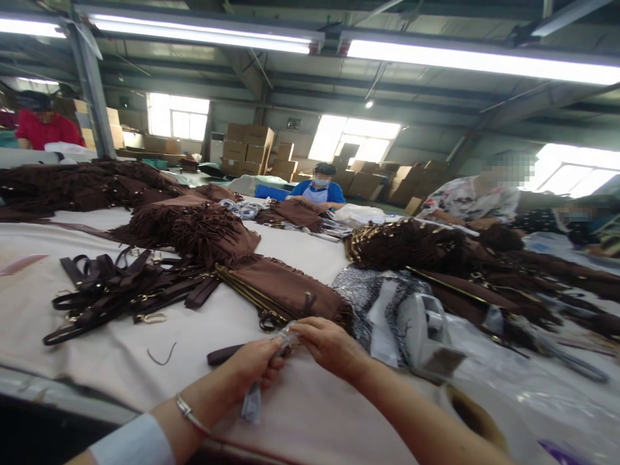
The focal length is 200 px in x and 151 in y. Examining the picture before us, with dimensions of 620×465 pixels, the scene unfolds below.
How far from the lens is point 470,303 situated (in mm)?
704

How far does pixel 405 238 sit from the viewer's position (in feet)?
2.766

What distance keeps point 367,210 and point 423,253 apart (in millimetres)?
787

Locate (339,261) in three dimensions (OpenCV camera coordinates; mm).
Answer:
(122, 169, 925)

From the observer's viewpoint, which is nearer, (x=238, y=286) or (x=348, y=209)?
(x=238, y=286)

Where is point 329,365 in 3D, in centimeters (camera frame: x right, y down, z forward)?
(2.8, 28.0, 32.8)

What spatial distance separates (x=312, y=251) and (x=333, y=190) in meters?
1.110

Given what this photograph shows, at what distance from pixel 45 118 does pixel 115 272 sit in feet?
8.017

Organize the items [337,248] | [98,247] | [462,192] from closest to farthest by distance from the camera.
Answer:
1. [98,247]
2. [337,248]
3. [462,192]

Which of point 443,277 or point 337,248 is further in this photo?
point 337,248

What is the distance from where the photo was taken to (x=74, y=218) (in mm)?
664

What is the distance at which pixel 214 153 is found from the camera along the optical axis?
22.240ft

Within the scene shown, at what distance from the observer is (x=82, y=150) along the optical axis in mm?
1259

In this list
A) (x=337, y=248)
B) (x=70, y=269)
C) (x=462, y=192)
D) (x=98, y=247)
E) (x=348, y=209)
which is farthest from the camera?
(x=462, y=192)

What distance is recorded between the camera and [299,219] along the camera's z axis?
45.95 inches

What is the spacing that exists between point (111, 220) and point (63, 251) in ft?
0.995

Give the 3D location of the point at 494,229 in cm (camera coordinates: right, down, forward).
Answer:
(126.3, -3.0, 169.6)

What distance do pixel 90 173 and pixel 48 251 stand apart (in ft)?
2.122

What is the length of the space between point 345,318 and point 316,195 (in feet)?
4.951

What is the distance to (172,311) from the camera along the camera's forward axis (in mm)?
408

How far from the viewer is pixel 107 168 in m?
0.860

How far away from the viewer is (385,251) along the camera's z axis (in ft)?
2.823
